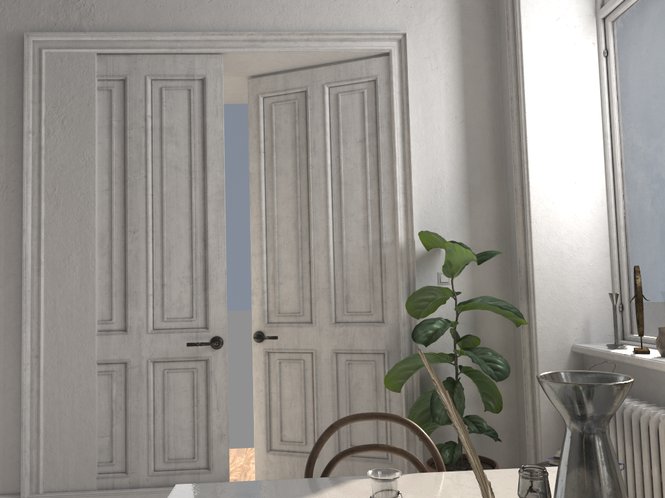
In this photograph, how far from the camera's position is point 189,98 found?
3665 millimetres

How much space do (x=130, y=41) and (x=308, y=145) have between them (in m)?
1.29

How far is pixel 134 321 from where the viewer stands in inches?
139

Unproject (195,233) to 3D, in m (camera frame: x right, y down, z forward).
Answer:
(-0.86, -0.13, 3.61)

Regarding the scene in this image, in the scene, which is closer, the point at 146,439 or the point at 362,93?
the point at 146,439

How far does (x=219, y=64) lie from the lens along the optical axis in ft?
12.0

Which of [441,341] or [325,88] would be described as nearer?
[441,341]

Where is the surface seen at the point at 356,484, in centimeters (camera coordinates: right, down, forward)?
(6, 60, 150)

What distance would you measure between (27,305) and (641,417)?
3319 millimetres

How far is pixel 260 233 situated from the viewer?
3.98 meters

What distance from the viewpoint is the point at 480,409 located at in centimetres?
360

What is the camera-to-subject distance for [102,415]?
3.50 meters

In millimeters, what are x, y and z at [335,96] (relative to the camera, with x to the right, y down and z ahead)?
(20, -1055, 3863)

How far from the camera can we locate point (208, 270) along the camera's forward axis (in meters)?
3.57

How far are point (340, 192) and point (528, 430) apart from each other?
1.85 meters

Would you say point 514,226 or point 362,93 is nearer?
point 514,226

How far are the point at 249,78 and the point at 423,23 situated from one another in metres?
1.27

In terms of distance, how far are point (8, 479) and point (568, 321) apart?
3403 mm

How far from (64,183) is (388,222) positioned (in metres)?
2.02

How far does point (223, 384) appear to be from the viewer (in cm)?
354

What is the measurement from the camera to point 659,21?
2.91 metres
